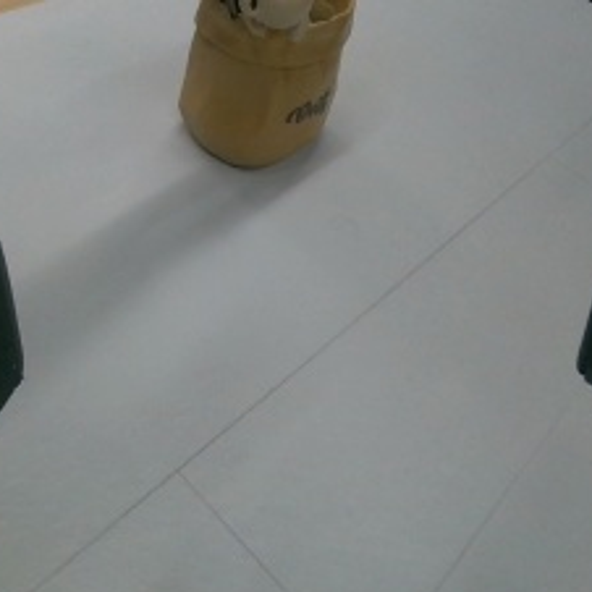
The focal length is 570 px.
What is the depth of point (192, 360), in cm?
23.6
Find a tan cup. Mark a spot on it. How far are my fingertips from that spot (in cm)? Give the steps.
Where the fingertips would meet: at (289, 289), depth ≈ 10.8 cm
Tan cup: at (258, 79), depth ≈ 26.5 cm
Forward = object depth - fingertip depth = 26.5 - 10.8 = 15.7 cm
Right of the fingertips ≈ -0.8 cm
Down from the fingertips ≈ -10.5 cm
Distance = √(forward² + right² + down²) = √(15.7² + (-0.8)² + (-10.5)²) = 18.9 cm
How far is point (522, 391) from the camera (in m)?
0.251
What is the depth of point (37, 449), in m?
0.204
